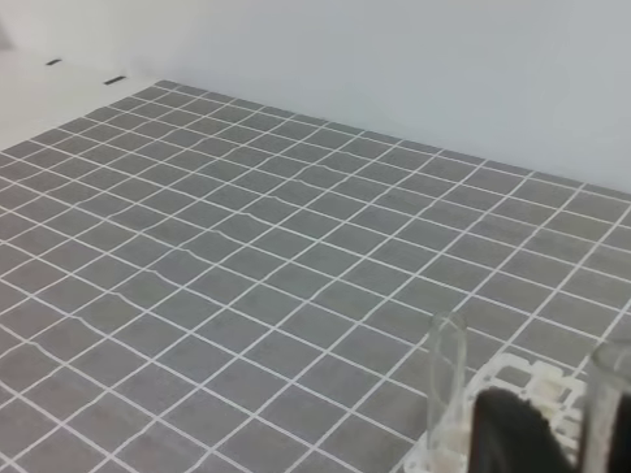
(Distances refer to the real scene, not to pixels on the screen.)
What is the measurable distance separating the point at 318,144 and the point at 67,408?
0.432 m

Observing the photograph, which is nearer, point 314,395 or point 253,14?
point 314,395

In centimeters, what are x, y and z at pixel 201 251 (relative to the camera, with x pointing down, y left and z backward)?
(1.2, 9.6, -66.0)

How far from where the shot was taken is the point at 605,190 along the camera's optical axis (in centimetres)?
73.0

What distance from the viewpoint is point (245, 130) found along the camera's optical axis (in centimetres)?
87.8

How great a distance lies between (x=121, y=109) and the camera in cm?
94.8

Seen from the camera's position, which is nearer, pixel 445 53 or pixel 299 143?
pixel 445 53

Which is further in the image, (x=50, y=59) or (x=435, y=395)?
(x=50, y=59)

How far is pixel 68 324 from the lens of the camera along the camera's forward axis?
57.6 cm

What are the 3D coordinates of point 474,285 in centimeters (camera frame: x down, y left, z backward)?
(3.7, -11.9, -60.3)

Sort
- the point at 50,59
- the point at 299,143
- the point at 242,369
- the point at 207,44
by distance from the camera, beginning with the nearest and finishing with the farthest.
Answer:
the point at 242,369
the point at 299,143
the point at 207,44
the point at 50,59

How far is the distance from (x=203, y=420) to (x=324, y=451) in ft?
0.261

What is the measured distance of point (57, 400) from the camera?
50.1cm

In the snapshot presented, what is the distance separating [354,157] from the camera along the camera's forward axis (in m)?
0.806

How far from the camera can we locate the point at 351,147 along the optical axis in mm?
829

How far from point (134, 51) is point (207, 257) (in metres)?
0.499

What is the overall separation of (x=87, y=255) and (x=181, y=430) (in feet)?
0.785

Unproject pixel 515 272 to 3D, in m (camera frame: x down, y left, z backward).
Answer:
(0.028, -0.153, -0.618)

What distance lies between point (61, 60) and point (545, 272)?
81.5 centimetres

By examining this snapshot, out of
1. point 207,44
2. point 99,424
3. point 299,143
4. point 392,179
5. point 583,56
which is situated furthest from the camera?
point 207,44

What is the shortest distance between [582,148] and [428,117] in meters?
0.154

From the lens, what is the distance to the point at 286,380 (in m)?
0.515

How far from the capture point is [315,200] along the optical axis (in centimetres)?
73.0
